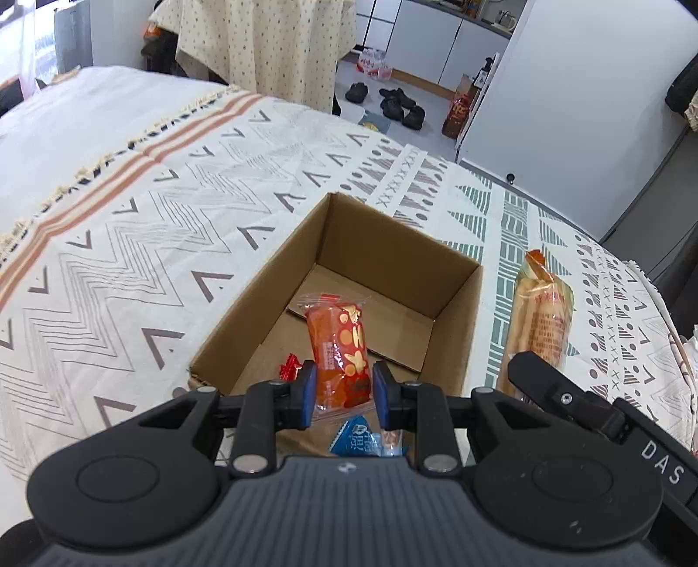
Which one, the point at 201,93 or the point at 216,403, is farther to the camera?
the point at 201,93

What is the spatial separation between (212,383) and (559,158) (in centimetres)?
167.5

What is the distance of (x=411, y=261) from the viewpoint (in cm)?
29.4

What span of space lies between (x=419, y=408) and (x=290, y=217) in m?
0.35

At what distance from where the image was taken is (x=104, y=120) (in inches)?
18.68

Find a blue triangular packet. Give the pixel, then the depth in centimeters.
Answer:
(356, 441), 21.8 centimeters

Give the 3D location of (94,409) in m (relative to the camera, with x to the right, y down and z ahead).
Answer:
(-0.223, 0.106, 0.209)

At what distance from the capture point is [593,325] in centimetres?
39.9

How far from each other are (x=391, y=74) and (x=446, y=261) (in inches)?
101.97

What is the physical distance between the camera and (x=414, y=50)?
201.2 cm

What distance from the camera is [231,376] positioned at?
0.771ft

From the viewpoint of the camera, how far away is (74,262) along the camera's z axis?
0.28 metres

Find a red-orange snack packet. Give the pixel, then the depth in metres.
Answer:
(338, 344), 0.145 metres

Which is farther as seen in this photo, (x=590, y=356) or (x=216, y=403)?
(x=590, y=356)

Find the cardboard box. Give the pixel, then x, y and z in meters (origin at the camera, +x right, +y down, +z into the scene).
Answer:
(392, 279), at (0.046, -0.011, 0.318)

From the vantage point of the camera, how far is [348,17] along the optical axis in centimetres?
68.4

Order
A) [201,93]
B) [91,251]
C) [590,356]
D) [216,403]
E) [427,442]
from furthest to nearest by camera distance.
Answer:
[201,93] > [590,356] > [91,251] > [216,403] > [427,442]

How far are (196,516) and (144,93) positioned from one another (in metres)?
0.86

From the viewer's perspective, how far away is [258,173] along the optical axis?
1.457 ft

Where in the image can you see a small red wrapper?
(288, 365)

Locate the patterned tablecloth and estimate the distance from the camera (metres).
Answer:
(130, 244), 0.320 metres

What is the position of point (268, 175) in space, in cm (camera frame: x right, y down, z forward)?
(-11.4, -16.7, 44.6)
